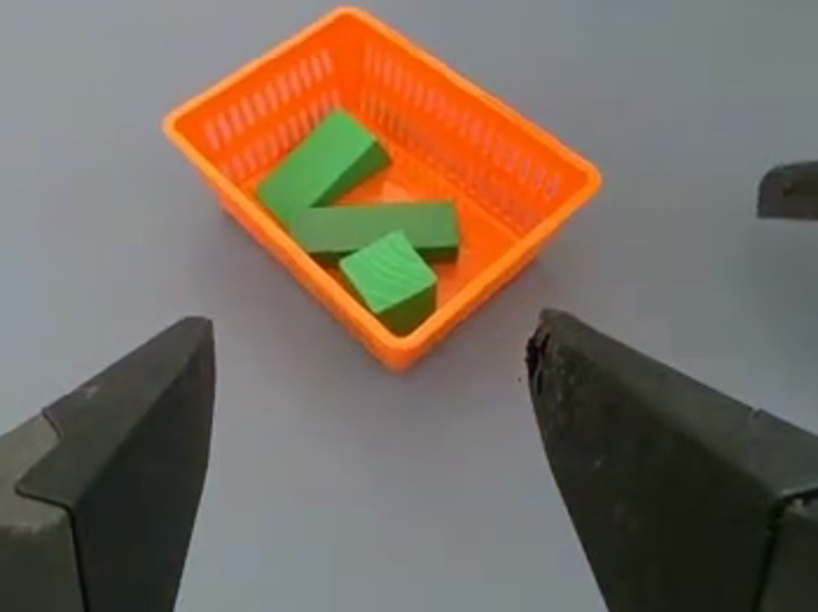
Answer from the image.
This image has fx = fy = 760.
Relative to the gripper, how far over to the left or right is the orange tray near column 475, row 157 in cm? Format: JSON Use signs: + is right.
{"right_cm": 6.6}
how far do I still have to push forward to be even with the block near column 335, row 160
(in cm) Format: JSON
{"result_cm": 25.0}
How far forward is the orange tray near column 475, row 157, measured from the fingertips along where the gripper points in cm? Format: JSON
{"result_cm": 23.3}
